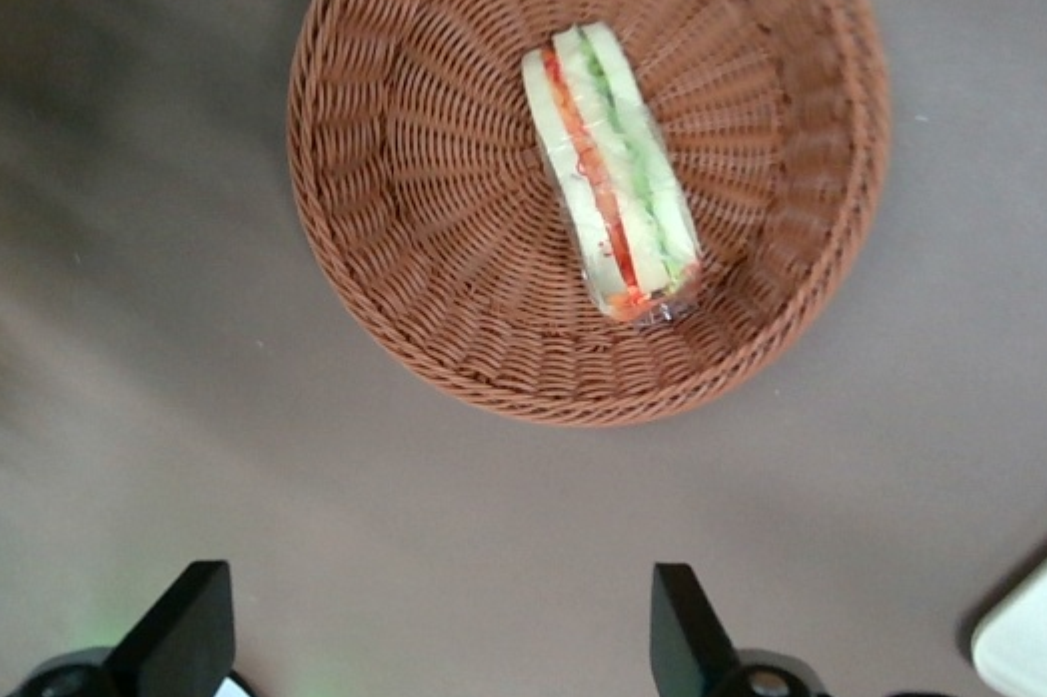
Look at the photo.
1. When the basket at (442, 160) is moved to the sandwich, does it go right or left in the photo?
right
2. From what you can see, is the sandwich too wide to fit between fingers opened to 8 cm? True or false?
false
